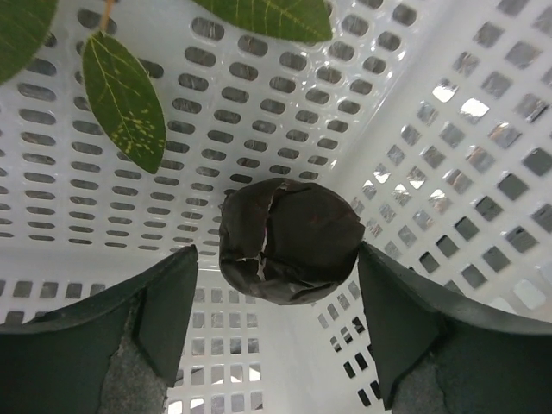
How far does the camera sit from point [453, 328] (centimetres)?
~6.5 cm

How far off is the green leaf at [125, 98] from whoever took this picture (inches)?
~4.5 in

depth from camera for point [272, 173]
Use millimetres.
~158 mm

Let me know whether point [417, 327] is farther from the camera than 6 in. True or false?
False

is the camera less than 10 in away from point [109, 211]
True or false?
True

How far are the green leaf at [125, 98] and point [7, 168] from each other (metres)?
~0.058 m

